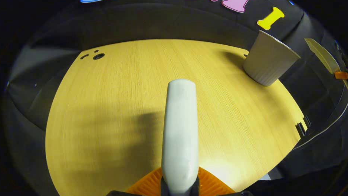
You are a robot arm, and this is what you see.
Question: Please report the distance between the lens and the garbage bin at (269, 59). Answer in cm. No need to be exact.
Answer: 31 centimetres.

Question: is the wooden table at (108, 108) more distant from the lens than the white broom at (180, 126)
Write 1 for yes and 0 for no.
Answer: 1

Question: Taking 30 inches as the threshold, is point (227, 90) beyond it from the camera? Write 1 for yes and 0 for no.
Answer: 0

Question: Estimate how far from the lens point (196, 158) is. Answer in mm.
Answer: I'd say 101 millimetres.

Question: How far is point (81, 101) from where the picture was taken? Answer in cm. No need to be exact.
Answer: 26 centimetres, roughly.

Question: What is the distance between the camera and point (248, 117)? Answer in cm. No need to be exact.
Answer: Around 29 centimetres.

